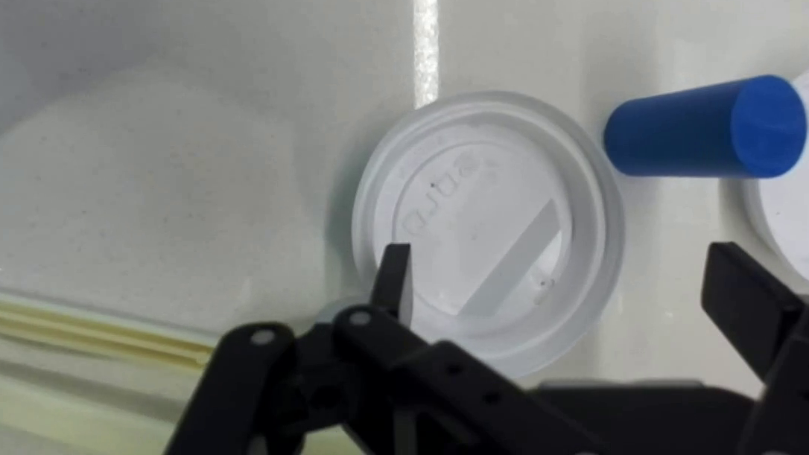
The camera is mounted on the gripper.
Looking at the blue cylinder, how wide is it? Answer in cm.
2.7cm
What depth does the camera see the blue cylinder at? Answer in cm.
15.4cm
Estimate depth: the plainer white disc @ x=487, y=185. Answer in cm.
19.1cm
What would a ruler say the blue cylinder is, lengthwise? Answer in cm.
6.4cm
